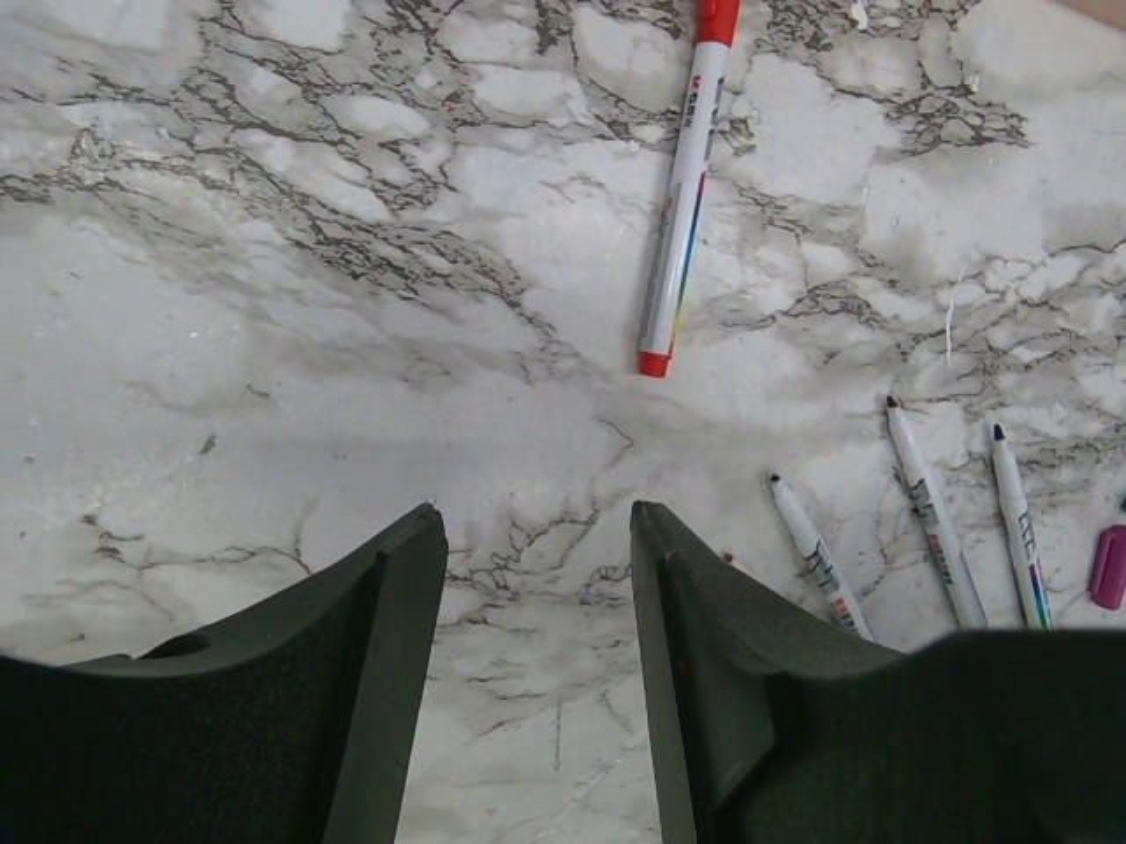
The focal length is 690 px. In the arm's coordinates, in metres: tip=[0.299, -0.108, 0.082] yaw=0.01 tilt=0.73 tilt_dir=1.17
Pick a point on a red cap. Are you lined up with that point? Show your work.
Red cap: pixel (651, 364)
Spot straight below the gripper: (469, 444)
Gap right in the picture ≈ 0.057 m
Gap up in the picture ≈ 0.022 m
Picture right, in the arm's axes = (cos(yaw), sin(yaw)) = (cos(0.01), sin(0.01)) = (1.000, 0.010)
Picture up, in the arm's axes = (-sin(yaw), cos(yaw)) = (-0.010, 1.000)
Move = gap right × picture right + gap up × picture up = 0.057 × (1.000, 0.010) + 0.022 × (-0.010, 1.000) = (0.057, 0.023) m
Goal = tip + move = (0.299, -0.108) + (0.057, 0.023) = (0.356, -0.085) m
Distance to move = √(0.057² + 0.023²) = 0.061 m
Lined up (within 0.02 m)? 0.061 ≥ 0.02, so no
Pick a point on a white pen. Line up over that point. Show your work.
White pen: pixel (815, 552)
Spot straight below the gripper: (469, 444)
Gap right in the picture ≈ 0.128 m
Gap up in the picture ≈ -0.052 m
Picture right, in the arm's axes = (cos(yaw), sin(yaw)) = (cos(0.01), sin(0.01)) = (1.000, 0.010)
Picture up, in the arm's axes = (-sin(yaw), cos(yaw)) = (-0.010, 1.000)
Move = gap right × picture right + gap up × picture up = 0.128 × (1.000, 0.010) + (-0.052) × (-0.010, 1.000) = (0.129, -0.051) m
Goal = tip + move = (0.299, -0.108) + (0.129, -0.051) = (0.428, -0.159) m
Distance to move = √(0.129² + (-0.051)²) = 0.139 m
Lined up before moving (within 0.02 m)? 0.139 ≥ 0.02, so no
